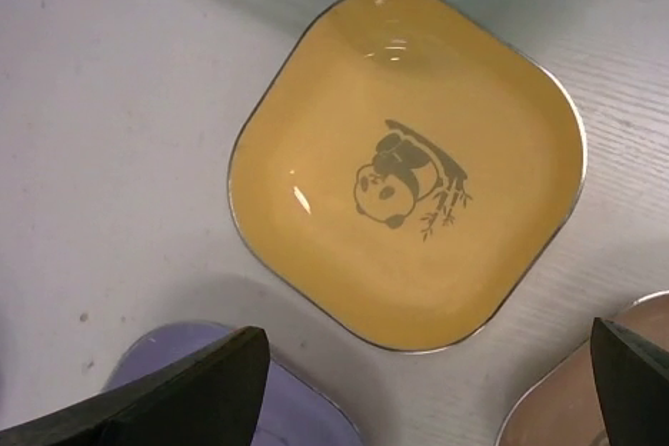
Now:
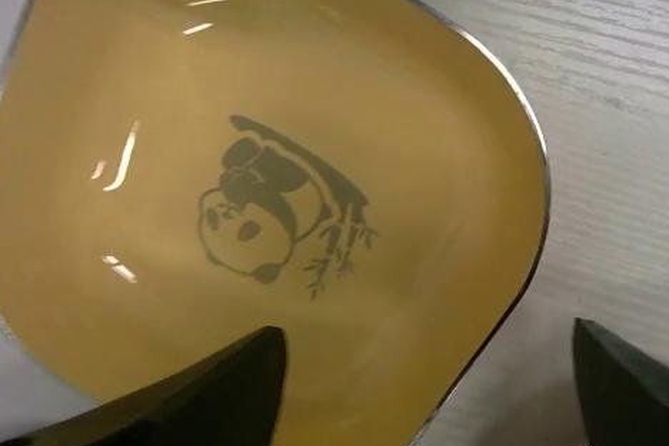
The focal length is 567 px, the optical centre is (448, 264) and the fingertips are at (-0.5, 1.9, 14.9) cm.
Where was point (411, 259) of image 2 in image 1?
[491, 215]
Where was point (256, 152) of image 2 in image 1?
[398, 142]
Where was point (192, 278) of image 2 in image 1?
[345, 221]
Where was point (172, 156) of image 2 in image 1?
[345, 143]
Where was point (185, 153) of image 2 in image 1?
[353, 141]
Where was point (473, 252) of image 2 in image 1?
[531, 210]
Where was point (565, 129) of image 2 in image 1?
[594, 137]
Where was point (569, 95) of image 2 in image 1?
[597, 117]
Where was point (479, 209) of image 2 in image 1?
[537, 183]
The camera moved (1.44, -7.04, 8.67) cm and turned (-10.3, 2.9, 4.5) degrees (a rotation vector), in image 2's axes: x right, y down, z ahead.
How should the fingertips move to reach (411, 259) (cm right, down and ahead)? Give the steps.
Match in image 1: (491, 215)
Lens distortion: small
With the camera's turn undone = (491, 215) rotated by (10.3, -2.9, -4.5) degrees = (455, 108)
Shift in y = 108 − 259 = -151 px
Pixels from centre = 108 − 264 = -156 px
Depth = (focal length × move down − pixels from centre × move ahead) ÷ shift = (567 × (-7.04) − (-156) × 8.67) ÷ (-151) = (-3991.68 − (-1352.52)) ÷ (-151) = -2639.16 ÷ (-151) = 17.5 cm
Right of the camera = (x − centre x) × depth ÷ focal length = (411 − 448) × 17.5 ÷ 567 = -1.1 cm
Down from the camera = (y − centre y) × depth ÷ focal length = (259 − 264) × 17.5 ÷ 567 = -0.2 cm
From the fingertips = (right, down, depth) − fingertips = (-1.1, -0.2, 17.5) − (-0.5, 1.9, 14.9) = (-0.6, -2.1, 2.6) cm
Between the fingers? no
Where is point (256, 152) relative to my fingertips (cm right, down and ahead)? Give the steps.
Match in image 1: (398, 142)
Lens distortion: small
With the camera's turn undone = (398, 142) rotated by (10.3, -2.9, -4.5) degrees = (351, 35)
Shift in y = 35 − 152 = -117 px
Pixels from centre = 35 − 264 = -229 px
Depth = (focal length × move down − pixels from centre × move ahead) ÷ shift = (567 × (-7.04) − (-229) × 8.67) ÷ (-117) = (-3991.68 − (-1985.43)) ÷ (-117) = -2006.25 ÷ (-117) = 17.1 cm
Right of the camera = (x − centre x) × depth ÷ focal length = (256 − 448) × 17.1 ÷ 567 = -5.8 cm
Down from the camera = (y − centre y) × depth ÷ focal length = (152 − 264) × 17.1 ÷ 567 = -3.4 cm
From the fingertips = (right, down, depth) − fingertips = (-5.8, -3.4, 17.1) − (-0.5, 1.9, 14.9) = (-5.3, -5.3, 2.2) cm
Between the fingers? no
